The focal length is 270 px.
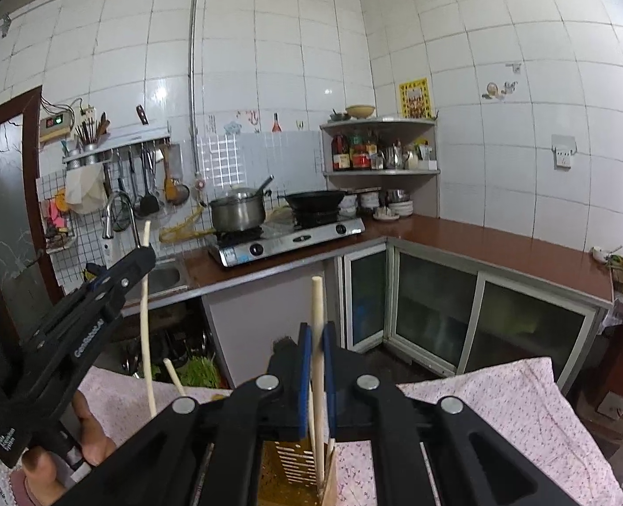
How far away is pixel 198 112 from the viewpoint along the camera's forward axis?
125.1 centimetres

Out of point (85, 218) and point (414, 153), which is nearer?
point (85, 218)

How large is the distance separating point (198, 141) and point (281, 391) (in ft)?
4.93

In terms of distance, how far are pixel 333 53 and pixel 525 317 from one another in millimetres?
1982

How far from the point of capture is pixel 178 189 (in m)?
1.25

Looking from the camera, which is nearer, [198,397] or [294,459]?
[294,459]

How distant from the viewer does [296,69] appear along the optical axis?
1.48m

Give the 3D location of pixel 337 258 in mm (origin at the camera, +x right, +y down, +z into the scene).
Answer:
(115, 23, 1209)

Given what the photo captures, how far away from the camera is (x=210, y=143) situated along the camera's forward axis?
1.33 metres

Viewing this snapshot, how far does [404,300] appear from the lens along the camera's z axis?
139.3 centimetres

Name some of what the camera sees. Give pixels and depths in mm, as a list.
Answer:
- brown counter [491,242]: 1103 mm
- gas stove [288,238]: 1142 mm
- pink floral cloth [514,401]: 315 mm
- holder [293,477]: 249 mm

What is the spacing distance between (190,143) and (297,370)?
1.49 m

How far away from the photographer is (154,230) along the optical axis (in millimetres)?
1227

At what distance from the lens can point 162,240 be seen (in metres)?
1.25

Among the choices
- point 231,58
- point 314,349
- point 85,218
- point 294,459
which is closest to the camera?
point 314,349

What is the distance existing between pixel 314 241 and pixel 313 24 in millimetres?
1596

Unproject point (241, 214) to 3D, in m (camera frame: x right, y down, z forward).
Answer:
(-0.296, -0.165, 1.121)

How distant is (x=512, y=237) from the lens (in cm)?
115.7
